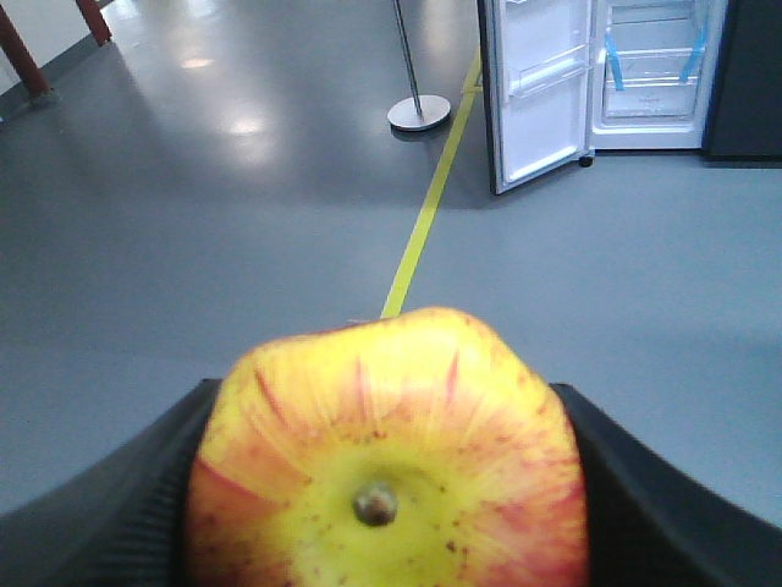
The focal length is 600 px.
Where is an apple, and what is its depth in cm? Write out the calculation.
Location: (395, 453)
Edges: (199, 447), (576, 447)
Span in the image = 576 - 199 = 377 px
Real span ≈ 5.9 cm
Distance = focal length * real span / span in the image = 600 * 5.9 / 377 = 9.4 cm
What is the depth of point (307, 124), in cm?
277.7
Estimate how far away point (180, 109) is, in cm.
315.8
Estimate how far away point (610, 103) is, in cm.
208.7
